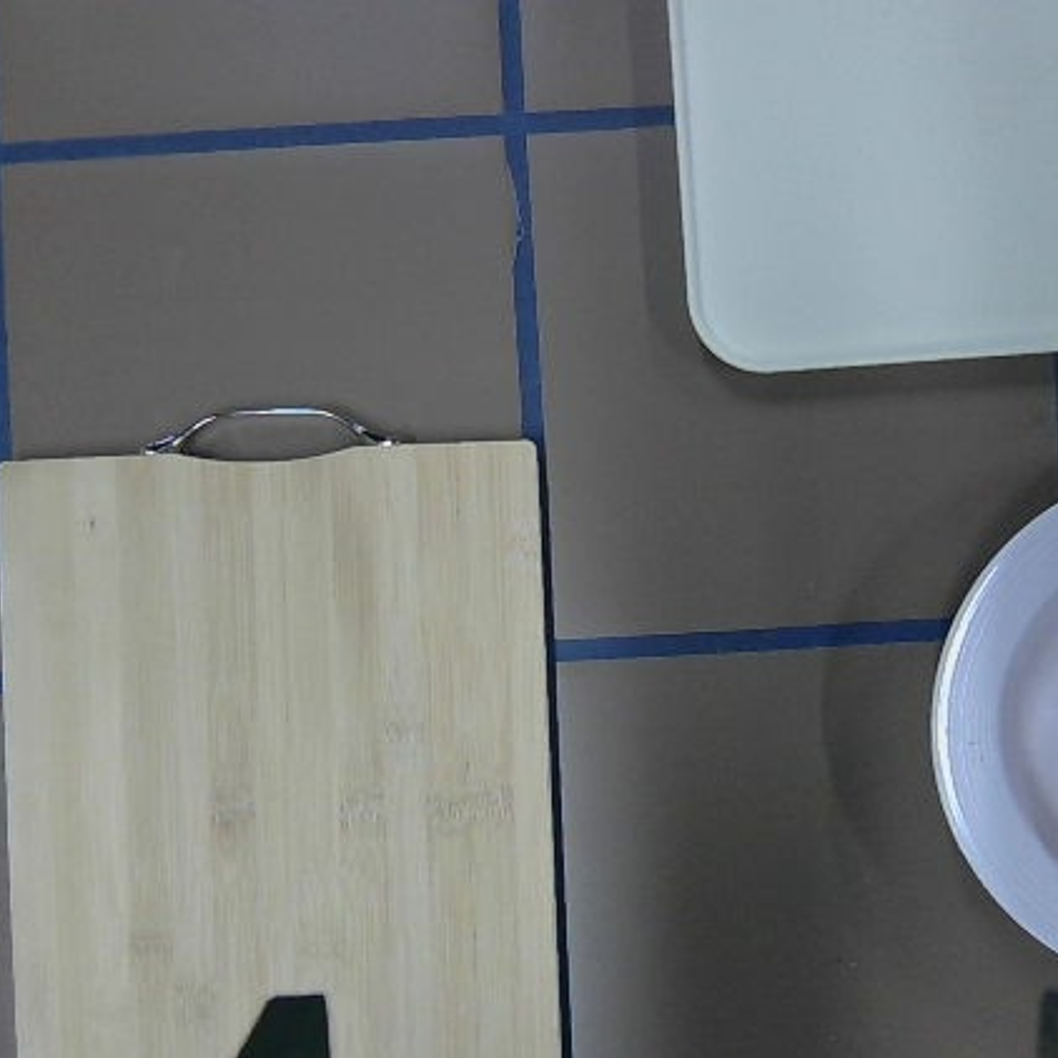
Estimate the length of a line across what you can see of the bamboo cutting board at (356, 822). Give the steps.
True size ≈ 24.3 cm
Edges: (11, 835), (550, 815)
Apparent size = √((550 − 11)² + (835 − 815)²) = 539 px
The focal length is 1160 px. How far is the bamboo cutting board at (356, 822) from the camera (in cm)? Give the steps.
Distance = focal length × true size / apparent size = 1160 × 24.3 / 539 = 52.3 cm
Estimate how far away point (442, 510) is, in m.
0.52
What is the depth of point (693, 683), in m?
0.53
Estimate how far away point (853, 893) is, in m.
0.53
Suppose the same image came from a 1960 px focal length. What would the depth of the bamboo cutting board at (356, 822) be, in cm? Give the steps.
Distance = focal length × true size / apparent size = 1960 × 24.3 / 539 = 88.4 cm
